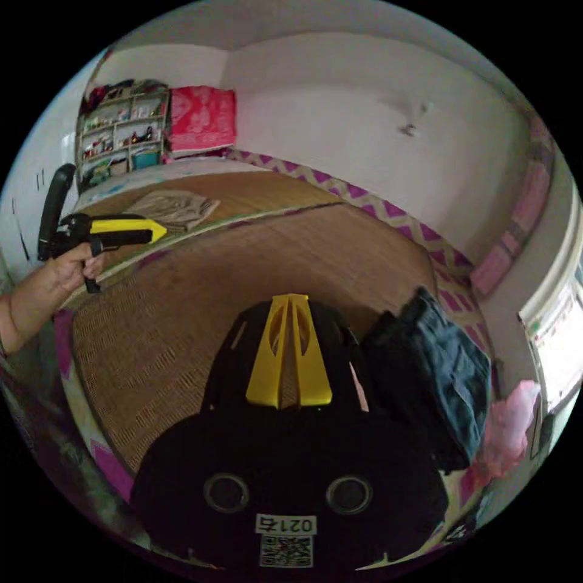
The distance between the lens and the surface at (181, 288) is 45 cm.
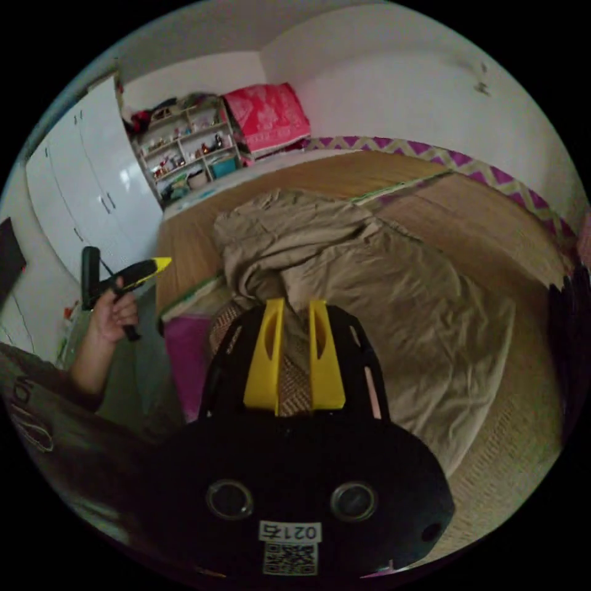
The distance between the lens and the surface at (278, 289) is 34 cm.
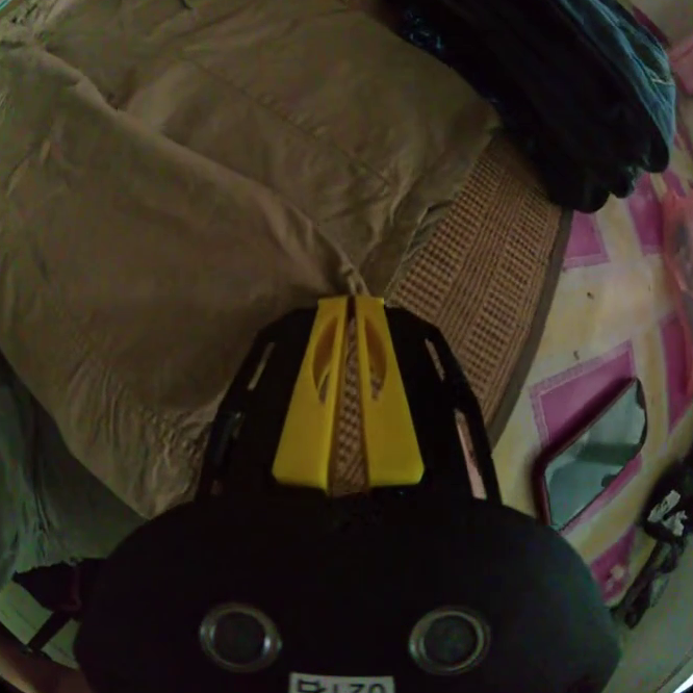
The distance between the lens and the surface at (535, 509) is 25 cm.
